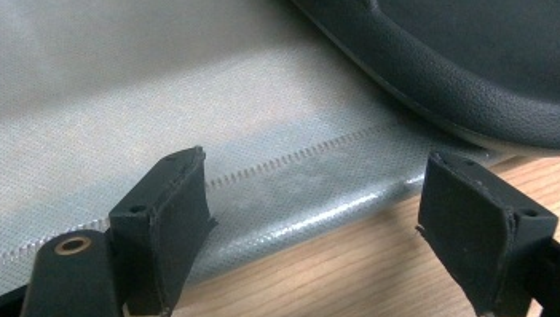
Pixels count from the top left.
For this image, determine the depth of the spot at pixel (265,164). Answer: 4.7 in, roughly.
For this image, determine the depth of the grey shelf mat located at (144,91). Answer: 5.4 in, roughly.
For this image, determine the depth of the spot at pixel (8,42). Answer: 6.0 in, roughly.
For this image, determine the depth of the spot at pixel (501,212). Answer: 2.6 in, roughly.
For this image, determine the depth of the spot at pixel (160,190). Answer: 2.9 in, roughly.
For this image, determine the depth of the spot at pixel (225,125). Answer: 5.1 in, roughly.
